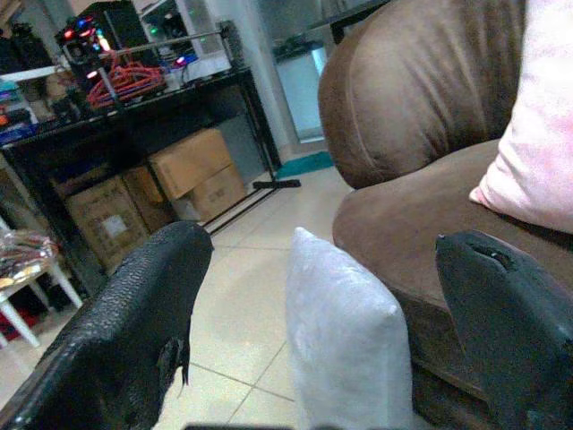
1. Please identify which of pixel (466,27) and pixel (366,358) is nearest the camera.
Pixel (366,358)
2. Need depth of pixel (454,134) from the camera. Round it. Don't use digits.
Thirty inches
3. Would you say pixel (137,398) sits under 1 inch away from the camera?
No
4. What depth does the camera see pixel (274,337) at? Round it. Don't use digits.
Thirty-nine inches
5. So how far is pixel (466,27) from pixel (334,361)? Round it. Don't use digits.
Twenty-seven inches
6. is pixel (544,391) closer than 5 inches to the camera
Yes
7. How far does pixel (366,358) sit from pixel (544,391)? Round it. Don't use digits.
Fourteen inches
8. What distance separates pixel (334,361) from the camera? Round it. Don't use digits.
Seventeen inches
